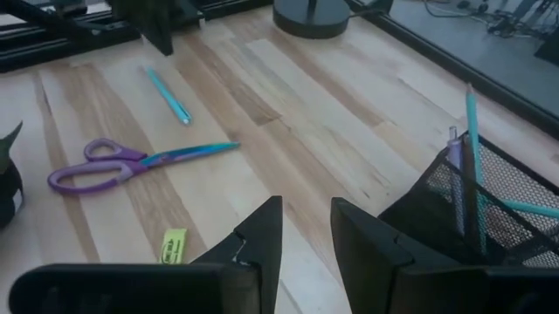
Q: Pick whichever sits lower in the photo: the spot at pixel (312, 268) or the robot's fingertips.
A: the spot at pixel (312, 268)
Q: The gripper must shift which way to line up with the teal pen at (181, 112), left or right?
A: left
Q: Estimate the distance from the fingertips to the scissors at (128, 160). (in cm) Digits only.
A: 28.7
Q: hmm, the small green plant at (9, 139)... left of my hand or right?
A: left
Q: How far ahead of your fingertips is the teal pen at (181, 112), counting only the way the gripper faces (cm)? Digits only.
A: 28.8
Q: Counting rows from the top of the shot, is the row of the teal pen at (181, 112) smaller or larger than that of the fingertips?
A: smaller
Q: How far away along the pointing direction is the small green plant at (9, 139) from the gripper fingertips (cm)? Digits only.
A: 14.3
